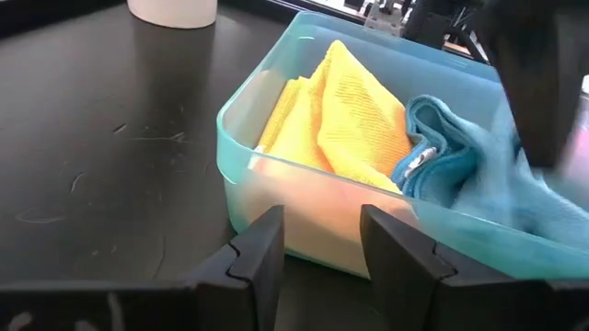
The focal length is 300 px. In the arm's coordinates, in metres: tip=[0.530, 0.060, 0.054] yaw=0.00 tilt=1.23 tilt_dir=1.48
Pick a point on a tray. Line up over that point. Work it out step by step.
Tray: pixel (304, 221)
Where the gripper would land: (292, 290)
Gap right in the image ≈ -0.003 m
Gap up in the image ≈ 0.013 m
Image right, in the arm's axes = (cos(yaw), sin(yaw)) = (cos(0.00), sin(0.00)) = (1.000, 0.000)
Image up, in the arm's axes = (-sin(yaw), cos(yaw)) = (0.000, 1.000)
Move = gap right * image right + gap up * image up = -0.003 * (1.000, 0.000) + 0.013 * (0.000, 1.000) = (-0.003, 0.013) m
Goal = tip + move = (0.530, 0.060) + (-0.003, 0.013) = (0.527, 0.073) m
Length of the move = sqrt((-0.003)^2 + 0.013^2) = 0.013 m
Lined up before moving (within 0.02 m)? 0.013 < 0.02, so yes
